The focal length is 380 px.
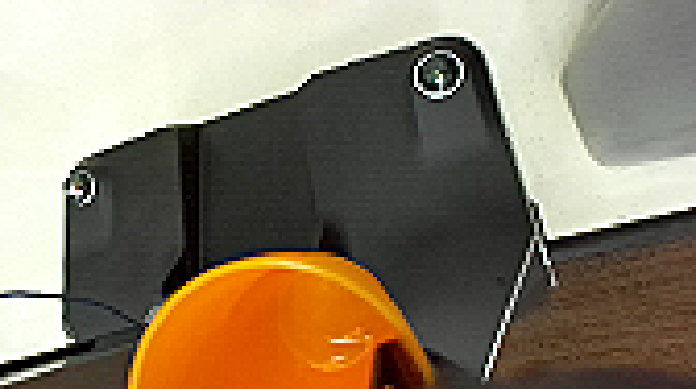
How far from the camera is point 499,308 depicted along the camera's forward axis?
0.365 metres

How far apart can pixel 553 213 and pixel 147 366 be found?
1.822ft

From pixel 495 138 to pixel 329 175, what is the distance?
0.189m

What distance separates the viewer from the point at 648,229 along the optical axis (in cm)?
57.5

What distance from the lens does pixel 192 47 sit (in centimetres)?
84.0

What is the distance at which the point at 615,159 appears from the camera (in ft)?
1.876

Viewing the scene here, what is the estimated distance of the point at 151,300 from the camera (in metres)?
0.502

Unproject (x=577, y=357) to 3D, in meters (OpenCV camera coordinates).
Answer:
(0.362, 0.258, 0.587)

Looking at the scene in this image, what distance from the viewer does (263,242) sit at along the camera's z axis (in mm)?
493

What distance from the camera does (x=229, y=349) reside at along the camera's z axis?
0.148 meters

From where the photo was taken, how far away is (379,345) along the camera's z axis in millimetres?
127

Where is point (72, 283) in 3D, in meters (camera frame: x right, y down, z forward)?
(-0.408, 0.133, 0.555)

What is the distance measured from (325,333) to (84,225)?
55.5cm

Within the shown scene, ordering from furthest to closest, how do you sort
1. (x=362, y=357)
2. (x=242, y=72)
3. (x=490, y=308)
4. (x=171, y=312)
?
(x=242, y=72) > (x=490, y=308) > (x=362, y=357) > (x=171, y=312)

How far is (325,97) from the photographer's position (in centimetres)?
46.4

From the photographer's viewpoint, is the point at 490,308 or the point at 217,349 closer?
the point at 217,349

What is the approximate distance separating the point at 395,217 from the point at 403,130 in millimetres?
101

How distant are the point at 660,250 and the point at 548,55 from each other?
0.358 metres

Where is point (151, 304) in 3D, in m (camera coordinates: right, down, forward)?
(-0.261, 0.147, 0.498)

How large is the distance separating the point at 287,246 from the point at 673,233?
578 mm

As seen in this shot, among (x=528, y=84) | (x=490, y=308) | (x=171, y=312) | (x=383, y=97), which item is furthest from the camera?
(x=528, y=84)

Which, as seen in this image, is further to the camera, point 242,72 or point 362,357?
point 242,72

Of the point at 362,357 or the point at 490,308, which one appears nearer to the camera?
the point at 362,357
